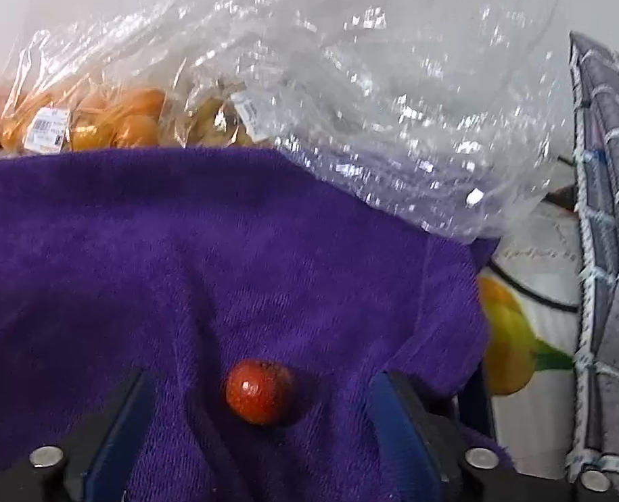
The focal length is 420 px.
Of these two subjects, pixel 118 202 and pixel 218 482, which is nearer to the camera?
pixel 218 482

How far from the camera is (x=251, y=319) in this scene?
165 millimetres

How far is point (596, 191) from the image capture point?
0.18 metres

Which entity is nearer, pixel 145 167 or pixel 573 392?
pixel 573 392

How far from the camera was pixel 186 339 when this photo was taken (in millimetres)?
151

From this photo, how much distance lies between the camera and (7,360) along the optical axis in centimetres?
14.3

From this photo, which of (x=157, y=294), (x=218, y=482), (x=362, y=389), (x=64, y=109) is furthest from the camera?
(x=64, y=109)

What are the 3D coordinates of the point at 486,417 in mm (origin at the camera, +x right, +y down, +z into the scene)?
(53, 48, 107)

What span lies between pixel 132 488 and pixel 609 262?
214 mm

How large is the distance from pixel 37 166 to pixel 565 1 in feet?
1.49

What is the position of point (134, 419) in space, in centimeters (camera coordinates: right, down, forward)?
(-4.1, 4.0, 8.6)

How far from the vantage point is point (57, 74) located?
0.914 feet

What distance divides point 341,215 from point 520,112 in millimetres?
104

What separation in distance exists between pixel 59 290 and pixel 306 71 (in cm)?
17.5

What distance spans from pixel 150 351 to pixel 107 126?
7.18 inches

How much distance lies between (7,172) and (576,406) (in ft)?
1.06

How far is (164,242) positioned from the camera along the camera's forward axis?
197 millimetres

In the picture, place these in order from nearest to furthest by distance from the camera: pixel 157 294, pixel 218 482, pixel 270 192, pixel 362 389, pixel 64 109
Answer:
pixel 218 482 → pixel 362 389 → pixel 157 294 → pixel 270 192 → pixel 64 109

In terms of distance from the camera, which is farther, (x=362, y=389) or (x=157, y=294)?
(x=157, y=294)

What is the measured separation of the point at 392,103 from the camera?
0.677 feet

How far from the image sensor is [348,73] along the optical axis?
0.21 meters

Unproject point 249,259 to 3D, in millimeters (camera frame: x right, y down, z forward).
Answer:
(-28, 4, 192)

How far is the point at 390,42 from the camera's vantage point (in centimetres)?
20.3
